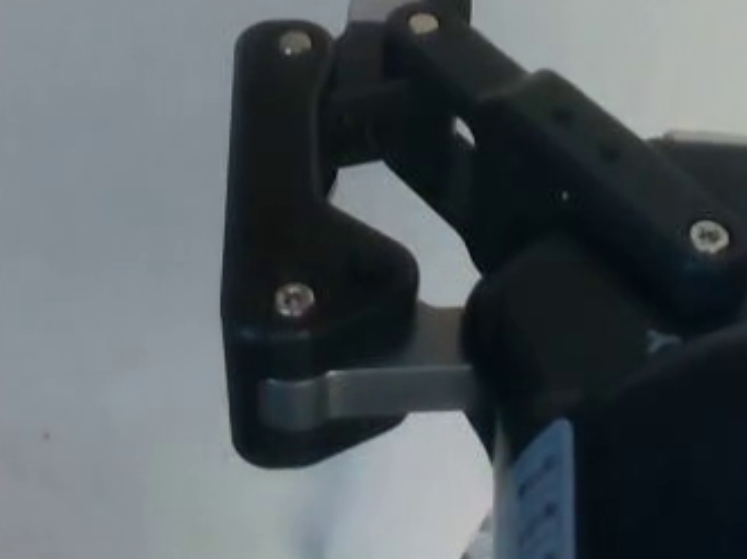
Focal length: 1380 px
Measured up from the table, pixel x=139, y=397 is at 0.0 inches.
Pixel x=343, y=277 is 11.3 inches above the table.
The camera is 15.4 inches above the table.
